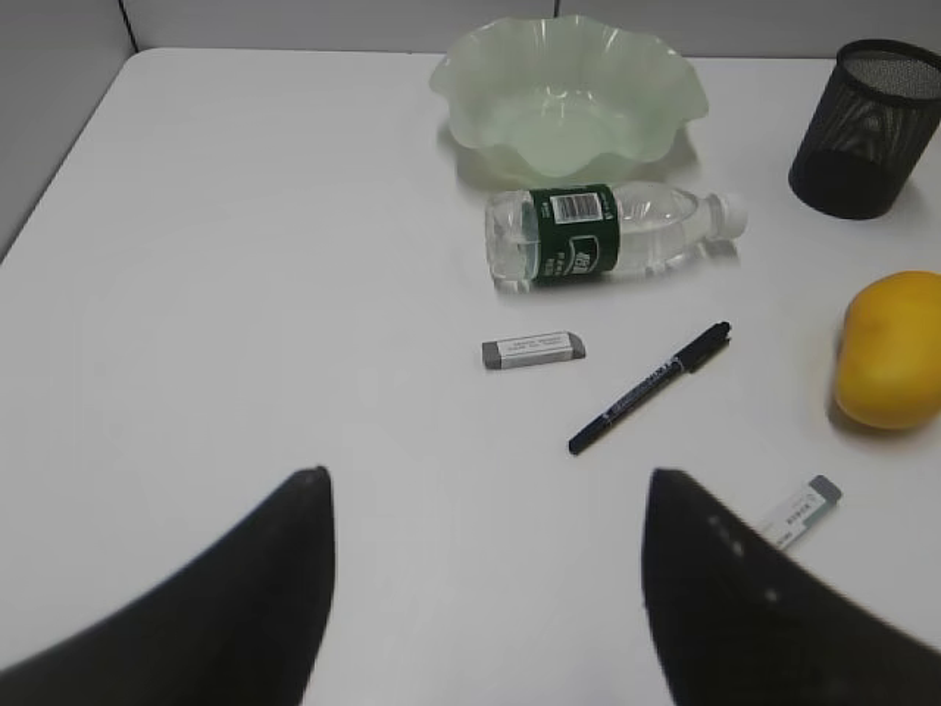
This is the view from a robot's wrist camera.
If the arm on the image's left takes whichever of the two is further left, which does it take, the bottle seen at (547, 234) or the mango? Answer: the bottle
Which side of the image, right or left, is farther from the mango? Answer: left
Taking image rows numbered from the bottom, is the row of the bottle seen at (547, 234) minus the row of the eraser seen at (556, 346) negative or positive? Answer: positive
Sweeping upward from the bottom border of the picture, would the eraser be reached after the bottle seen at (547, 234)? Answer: no
